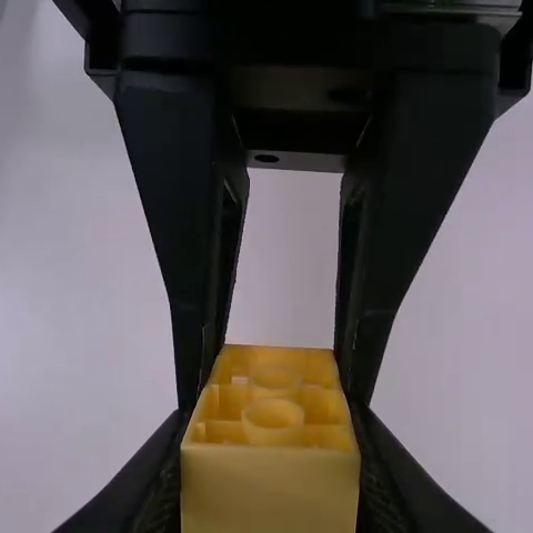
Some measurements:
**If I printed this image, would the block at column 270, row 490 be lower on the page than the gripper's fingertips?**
Yes.

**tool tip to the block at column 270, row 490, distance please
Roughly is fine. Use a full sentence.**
From the fingertips, the distance to the block at column 270, row 490 comes to 19 mm.

